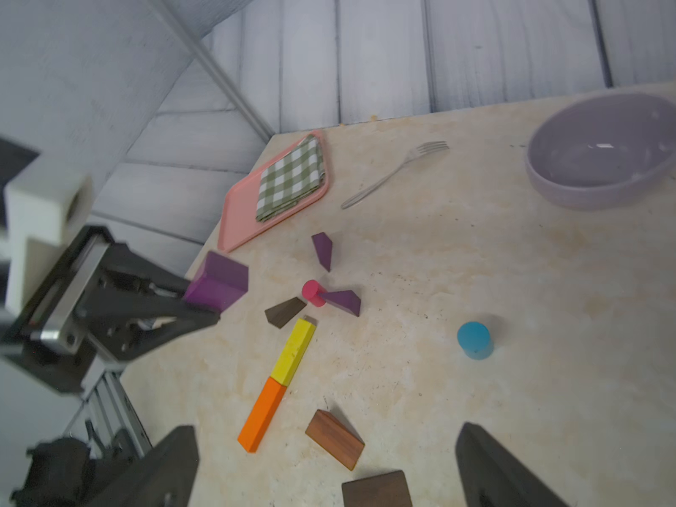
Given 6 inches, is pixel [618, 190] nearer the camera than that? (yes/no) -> No.
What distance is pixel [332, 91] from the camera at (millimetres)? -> 622 millimetres.
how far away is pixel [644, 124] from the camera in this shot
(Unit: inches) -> 11.0 inches.
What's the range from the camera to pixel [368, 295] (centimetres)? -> 39.6 centimetres.
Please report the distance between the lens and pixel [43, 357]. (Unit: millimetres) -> 152 millimetres.
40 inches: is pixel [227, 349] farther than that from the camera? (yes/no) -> No.
